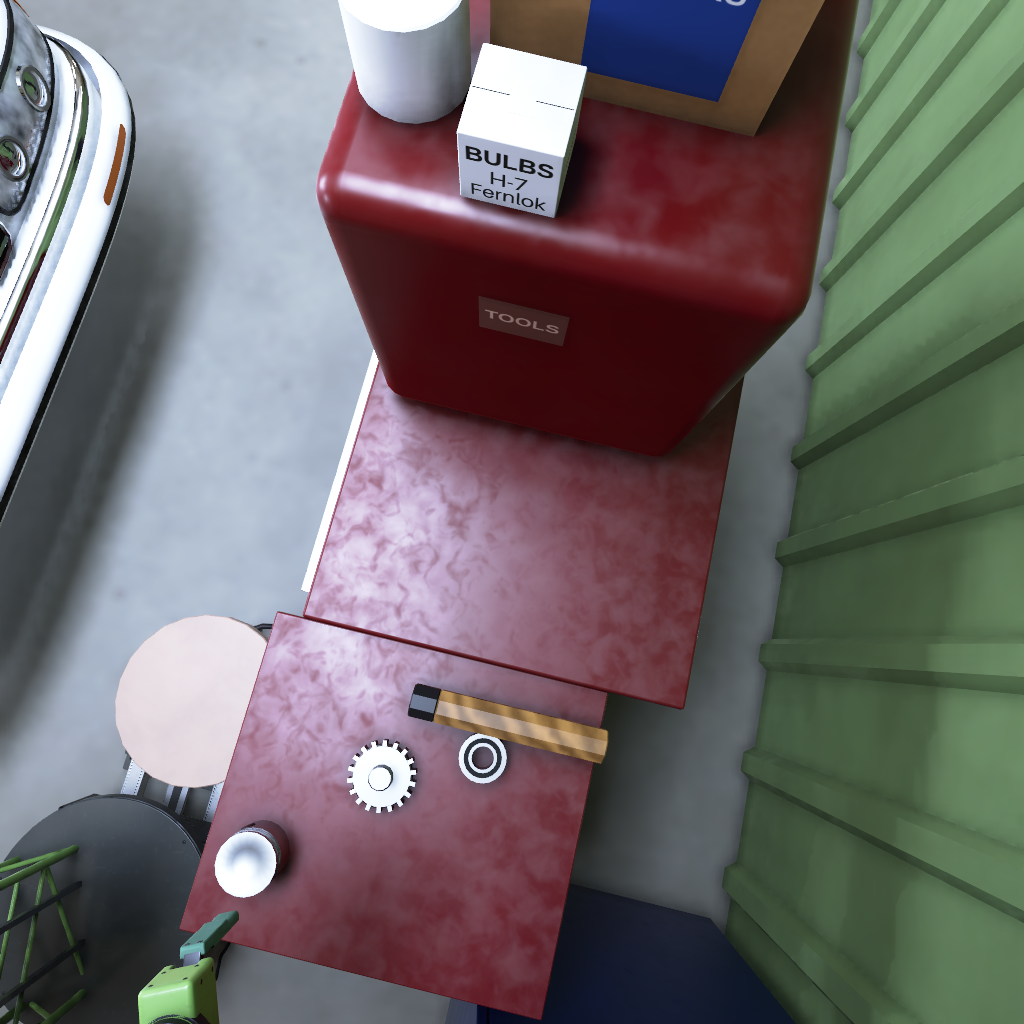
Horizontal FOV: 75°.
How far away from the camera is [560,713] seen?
1.045 metres

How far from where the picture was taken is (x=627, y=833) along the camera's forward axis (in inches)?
70.55

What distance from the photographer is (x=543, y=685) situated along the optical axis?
3.451ft

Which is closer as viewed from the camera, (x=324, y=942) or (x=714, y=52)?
(x=714, y=52)

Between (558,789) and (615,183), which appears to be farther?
(558,789)

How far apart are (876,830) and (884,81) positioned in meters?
2.122

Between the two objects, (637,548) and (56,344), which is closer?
(637,548)

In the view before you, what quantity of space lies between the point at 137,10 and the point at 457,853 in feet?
9.075

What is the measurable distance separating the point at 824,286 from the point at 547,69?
73.33 inches

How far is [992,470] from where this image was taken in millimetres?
1123

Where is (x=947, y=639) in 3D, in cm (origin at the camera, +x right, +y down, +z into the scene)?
(75.0, 21.9, 115.4)

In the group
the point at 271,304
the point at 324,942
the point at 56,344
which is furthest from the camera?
the point at 271,304

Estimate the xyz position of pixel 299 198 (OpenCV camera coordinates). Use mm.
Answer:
(-673, -993, 2122)

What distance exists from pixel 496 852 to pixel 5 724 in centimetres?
154.6

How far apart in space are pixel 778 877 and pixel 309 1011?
1205 mm

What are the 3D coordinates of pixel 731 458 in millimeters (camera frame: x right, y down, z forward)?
(657, -160, 2006)

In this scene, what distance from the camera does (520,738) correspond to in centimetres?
99.5

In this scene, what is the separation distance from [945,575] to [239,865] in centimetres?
126.1

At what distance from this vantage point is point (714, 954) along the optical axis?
151.3 centimetres

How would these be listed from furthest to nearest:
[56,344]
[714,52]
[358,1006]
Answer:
1. [358,1006]
2. [56,344]
3. [714,52]

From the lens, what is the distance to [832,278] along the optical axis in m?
2.068

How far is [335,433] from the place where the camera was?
1.977 metres

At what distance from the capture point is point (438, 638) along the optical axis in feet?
3.446
